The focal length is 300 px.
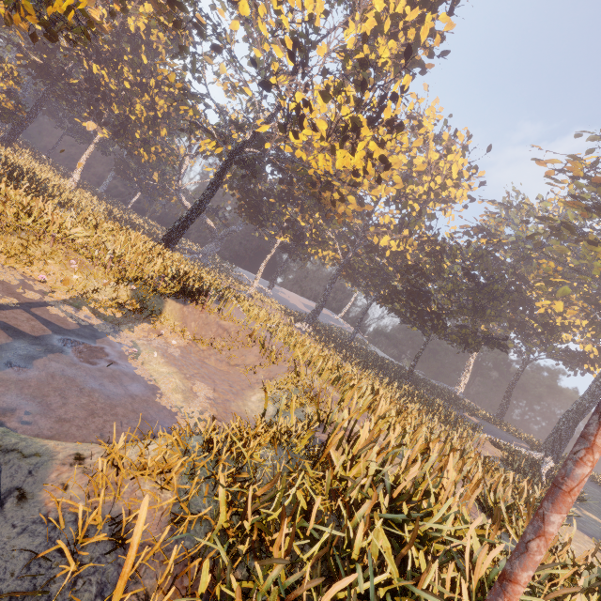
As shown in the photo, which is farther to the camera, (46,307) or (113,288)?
(113,288)

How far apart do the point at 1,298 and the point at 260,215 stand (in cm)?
3711

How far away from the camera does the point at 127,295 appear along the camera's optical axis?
11.4m

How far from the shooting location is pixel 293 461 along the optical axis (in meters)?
5.39

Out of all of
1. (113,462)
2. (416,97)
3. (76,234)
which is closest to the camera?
(113,462)

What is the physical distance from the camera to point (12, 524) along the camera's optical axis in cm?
336

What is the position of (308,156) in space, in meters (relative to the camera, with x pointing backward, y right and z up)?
(-22.69, 0.60, 10.88)

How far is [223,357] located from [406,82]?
17.9m

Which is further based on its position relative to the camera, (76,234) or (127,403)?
(76,234)

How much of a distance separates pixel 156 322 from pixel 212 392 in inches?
172

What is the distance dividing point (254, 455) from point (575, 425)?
34261mm

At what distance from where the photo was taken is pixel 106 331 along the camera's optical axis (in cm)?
967

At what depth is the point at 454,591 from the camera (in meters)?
4.19

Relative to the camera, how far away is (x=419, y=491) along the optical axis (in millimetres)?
5586

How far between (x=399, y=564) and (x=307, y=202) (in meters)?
43.2

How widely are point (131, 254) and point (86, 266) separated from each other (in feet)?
12.7

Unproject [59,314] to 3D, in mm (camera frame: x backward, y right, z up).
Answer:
(-8906, -7139, -404)

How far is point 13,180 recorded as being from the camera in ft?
60.7

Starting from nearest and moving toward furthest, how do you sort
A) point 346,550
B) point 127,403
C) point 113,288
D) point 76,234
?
point 346,550 < point 127,403 < point 113,288 < point 76,234

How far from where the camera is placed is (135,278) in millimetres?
12125

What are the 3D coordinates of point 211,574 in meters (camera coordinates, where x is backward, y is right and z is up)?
(-3.25, -0.96, -2.96)

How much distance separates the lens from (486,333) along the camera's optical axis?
31.0 meters
